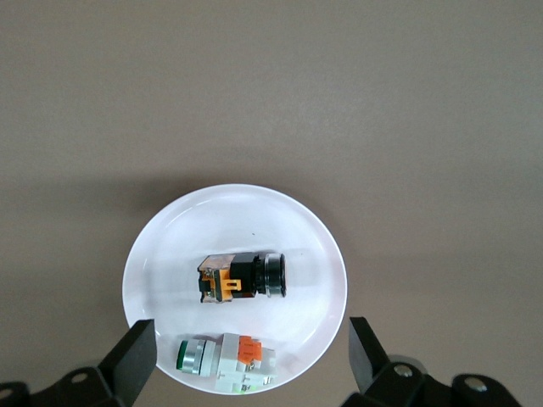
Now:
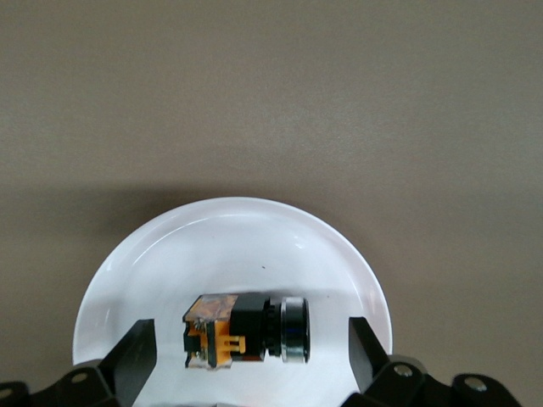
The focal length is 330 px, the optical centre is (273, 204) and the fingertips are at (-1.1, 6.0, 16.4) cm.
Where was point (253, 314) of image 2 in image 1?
[246, 264]
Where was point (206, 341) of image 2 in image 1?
[214, 284]
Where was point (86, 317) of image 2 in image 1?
[129, 273]
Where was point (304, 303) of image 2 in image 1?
[281, 257]
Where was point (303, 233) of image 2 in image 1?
[281, 209]
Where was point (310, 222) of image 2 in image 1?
[286, 200]
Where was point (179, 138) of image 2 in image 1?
[188, 142]
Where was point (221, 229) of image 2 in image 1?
[222, 207]
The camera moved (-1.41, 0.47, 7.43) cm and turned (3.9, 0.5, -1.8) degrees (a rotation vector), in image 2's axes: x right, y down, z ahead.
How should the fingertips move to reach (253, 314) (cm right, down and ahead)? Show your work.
Match in image 1: (246, 264)
Lens distortion: small
Without the rotation = (246, 264) rotated by (-3.9, -0.5, 1.8) degrees = (240, 287)
Parallax in y = 287 - 314 = -27 px
Pixels from centre = 287 - 204 = 83 px
Depth = (focal length * move down - pixels from centre * move ahead) / parallax = (330 * 0.47 - 83 * 7.43) / (-27) = (155.1 - 616.69) / (-27) = -461.59 / (-27) = 17.1 cm
Right of the camera = (x - centre x) * depth / focal length = (253 - 273) * 17.1 / 330 = -1.0 cm
Down from the camera = (y - centre y) * depth / focal length = (314 - 204) * 17.1 / 330 = 5.7 cm
Offset = (right, down, depth) - fingertips = (-1.0, 5.7, 17.1) - (-1.1, 6.0, 16.4) = (0.1, -0.3, 0.7) cm
Between the fingers? maybe
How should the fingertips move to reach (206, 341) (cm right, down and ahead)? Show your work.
Match in image 1: (214, 284)
Lens distortion: small
Without the rotation = (214, 284) rotated by (-3.9, -0.5, 1.8) degrees = (207, 306)
Parallax in y = 306 - 341 = -35 px
Pixels from centre = 306 - 204 = 102 px
Depth = (focal length * move down - pixels from centre * move ahead) / parallax = (330 * 0.47 - 102 * 7.43) / (-35) = (155.1 - 757.86) / (-35) = -602.76 / (-35) = 17.2 cm
Right of the camera = (x - centre x) * depth / focal length = (206 - 273) * 17.2 / 330 = -3.5 cm
Down from the camera = (y - centre y) * depth / focal length = (341 - 204) * 17.2 / 330 = 7.1 cm
Offset = (right, down, depth) - fingertips = (-3.5, 7.1, 17.2) - (-1.1, 6.0, 16.4) = (-2.4, 1.1, 0.8) cm
Between the fingers? maybe
